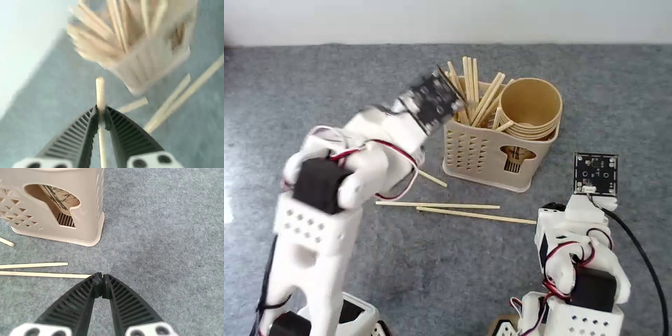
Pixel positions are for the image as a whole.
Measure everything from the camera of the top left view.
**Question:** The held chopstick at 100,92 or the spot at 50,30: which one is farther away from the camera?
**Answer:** spot at 50,30

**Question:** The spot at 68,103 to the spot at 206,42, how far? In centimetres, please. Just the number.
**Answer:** 32.8

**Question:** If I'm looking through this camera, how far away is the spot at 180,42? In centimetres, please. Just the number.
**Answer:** 24.9

